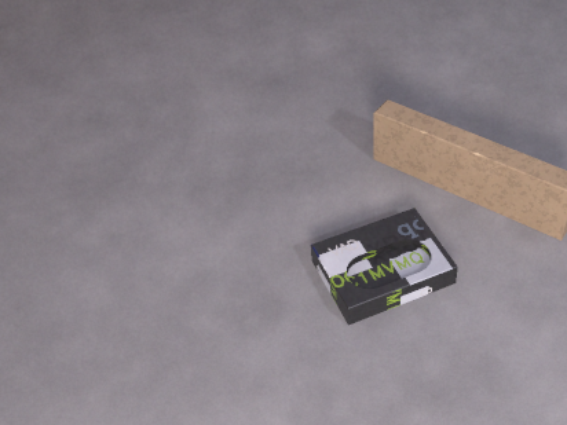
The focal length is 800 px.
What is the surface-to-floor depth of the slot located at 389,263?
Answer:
About 0.5 cm
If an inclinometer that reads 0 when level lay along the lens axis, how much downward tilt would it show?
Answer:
About 46 deg
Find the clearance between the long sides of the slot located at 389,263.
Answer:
About 2.5 cm
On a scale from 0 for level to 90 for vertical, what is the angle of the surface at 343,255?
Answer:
About 1 deg
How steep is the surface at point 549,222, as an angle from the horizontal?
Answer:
About 90 deg
